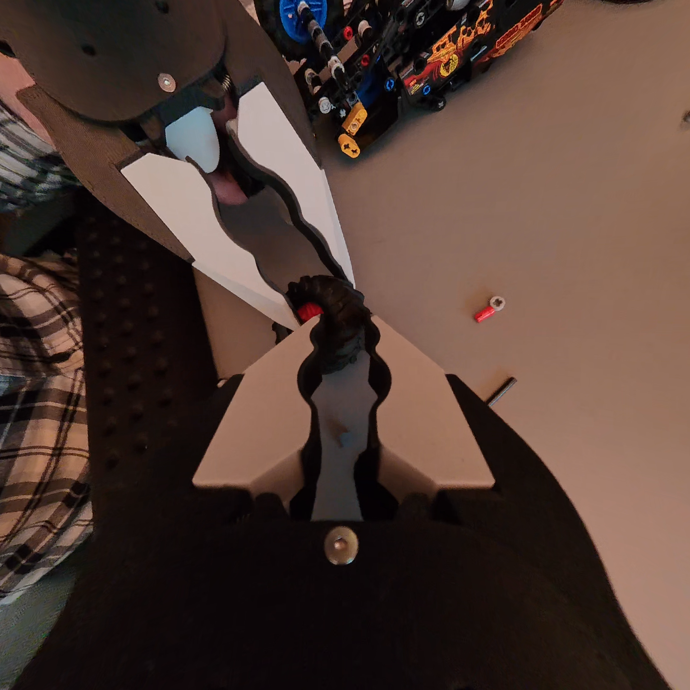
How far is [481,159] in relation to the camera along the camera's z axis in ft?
0.620

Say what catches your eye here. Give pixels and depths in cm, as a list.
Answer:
- partly built model [410, 56]: 17.9 cm
- wheel [336, 302]: 14.5 cm

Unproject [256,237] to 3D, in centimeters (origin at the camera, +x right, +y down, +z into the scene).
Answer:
(-7.0, -8.5, 22.8)

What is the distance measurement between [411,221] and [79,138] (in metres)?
0.166

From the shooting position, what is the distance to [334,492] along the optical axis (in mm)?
161

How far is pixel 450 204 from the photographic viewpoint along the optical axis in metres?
0.187

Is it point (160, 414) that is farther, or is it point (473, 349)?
point (160, 414)

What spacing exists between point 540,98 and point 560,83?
14 millimetres

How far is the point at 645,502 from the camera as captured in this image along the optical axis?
0.124 metres

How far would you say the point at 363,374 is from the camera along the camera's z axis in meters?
0.175

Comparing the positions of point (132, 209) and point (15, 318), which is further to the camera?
point (15, 318)

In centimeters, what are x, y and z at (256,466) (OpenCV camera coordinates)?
(-2.0, 2.8, 6.6)

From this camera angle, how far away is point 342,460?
165mm

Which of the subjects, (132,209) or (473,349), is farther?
(473,349)

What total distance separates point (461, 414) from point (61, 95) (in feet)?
0.555

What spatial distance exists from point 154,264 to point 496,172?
0.252 meters

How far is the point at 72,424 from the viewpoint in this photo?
24.7 centimetres

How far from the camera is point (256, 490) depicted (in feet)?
0.205
